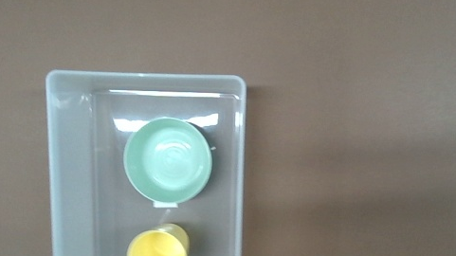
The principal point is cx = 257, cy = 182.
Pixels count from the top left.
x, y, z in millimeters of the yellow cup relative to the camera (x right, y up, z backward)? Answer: -143, -100, -530
